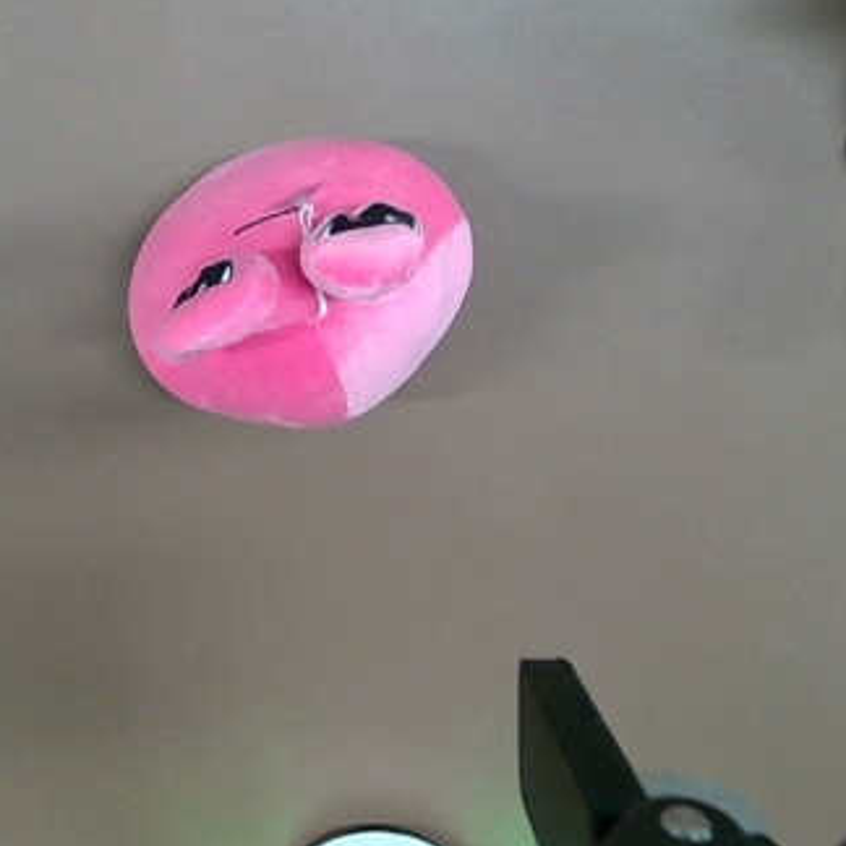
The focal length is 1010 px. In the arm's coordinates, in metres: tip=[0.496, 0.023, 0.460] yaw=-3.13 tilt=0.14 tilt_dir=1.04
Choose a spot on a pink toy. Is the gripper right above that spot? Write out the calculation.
Pink toy: pixel (298, 283)
Where the gripper would land: (307, 289)
Error right in the picture ≈ -0.004 m
Error up in the picture ≈ 0.003 m
Picture right, in the arm's axes = (cos(yaw), sin(yaw)) = (cos(-3.13), sin(-3.13)) = (-1.000, -0.012)
Picture up, in the arm's axes = (-sin(yaw), cos(yaw)) = (0.012, -1.000)
Move = error right × picture right + error up × picture up = -0.004 × (-1.000, -0.012) + 0.003 × (0.012, -1.000) = (0.004, -0.003) m
Goal = tip + move = (0.496, 0.023) + (0.004, -0.003) = (0.500, 0.020) m
Length of the move = √(0.004² + (-0.003)²) = 0.005 m
Lined up (within 0.02 m)? 0.005 < 0.02, so yes
